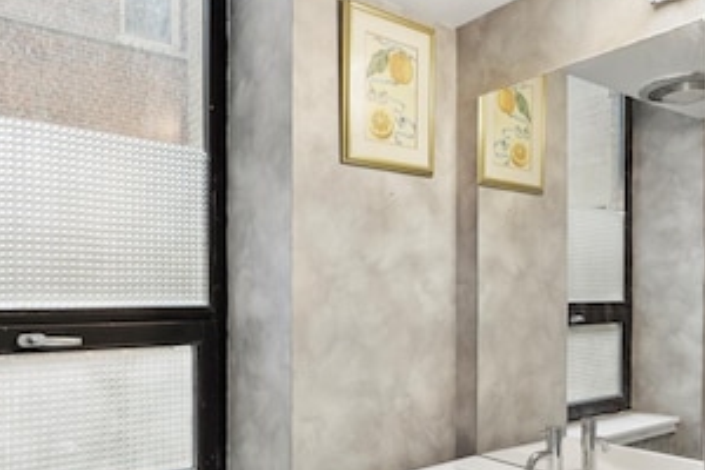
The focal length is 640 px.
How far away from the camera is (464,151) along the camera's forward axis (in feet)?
7.26

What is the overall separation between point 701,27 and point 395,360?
120cm

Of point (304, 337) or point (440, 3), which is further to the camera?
point (440, 3)

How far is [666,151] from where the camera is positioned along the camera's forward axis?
1.64 metres

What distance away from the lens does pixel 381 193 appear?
2.02m

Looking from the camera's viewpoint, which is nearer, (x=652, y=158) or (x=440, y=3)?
(x=652, y=158)

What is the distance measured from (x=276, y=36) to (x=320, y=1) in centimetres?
16

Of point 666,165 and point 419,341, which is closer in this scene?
point 666,165

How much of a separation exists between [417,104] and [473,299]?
0.66 meters

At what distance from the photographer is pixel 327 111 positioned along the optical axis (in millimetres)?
1915

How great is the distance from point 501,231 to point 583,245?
1.00 ft

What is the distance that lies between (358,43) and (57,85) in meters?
0.85

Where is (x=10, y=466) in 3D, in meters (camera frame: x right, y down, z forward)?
(-0.88, 0.60, 1.62)

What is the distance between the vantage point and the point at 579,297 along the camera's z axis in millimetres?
1826

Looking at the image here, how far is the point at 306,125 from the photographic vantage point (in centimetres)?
186

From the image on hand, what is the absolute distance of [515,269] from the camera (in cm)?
203

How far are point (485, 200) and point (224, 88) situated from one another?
2.98 ft

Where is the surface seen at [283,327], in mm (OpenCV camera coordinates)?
(-191, 269, 1790)

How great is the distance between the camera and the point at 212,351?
2.00 meters

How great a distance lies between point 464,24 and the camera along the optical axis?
7.43ft

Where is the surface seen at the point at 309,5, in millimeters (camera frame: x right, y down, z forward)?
(-118, -630, 1913)
